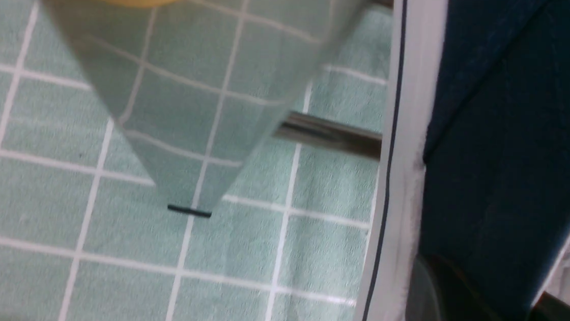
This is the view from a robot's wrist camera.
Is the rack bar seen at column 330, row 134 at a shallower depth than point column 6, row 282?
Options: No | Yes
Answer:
No
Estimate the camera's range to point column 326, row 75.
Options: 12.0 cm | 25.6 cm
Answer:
25.6 cm
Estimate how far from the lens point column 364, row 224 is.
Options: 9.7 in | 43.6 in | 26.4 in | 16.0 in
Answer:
9.7 in
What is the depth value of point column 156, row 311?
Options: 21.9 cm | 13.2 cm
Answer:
21.9 cm
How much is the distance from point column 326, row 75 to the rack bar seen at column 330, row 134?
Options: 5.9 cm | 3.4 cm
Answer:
3.4 cm
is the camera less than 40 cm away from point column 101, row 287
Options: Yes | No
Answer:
Yes
